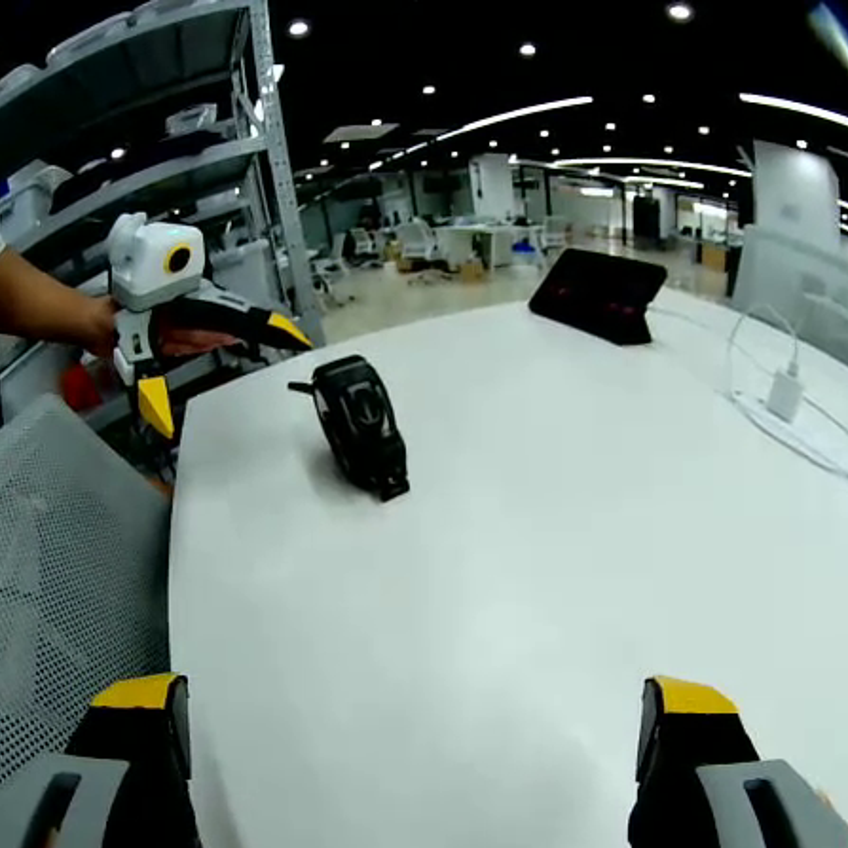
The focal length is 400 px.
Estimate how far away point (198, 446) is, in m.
0.412
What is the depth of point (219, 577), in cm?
24.8
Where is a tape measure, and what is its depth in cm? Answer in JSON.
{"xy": [363, 427], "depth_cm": 27.7}
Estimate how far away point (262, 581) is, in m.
0.238
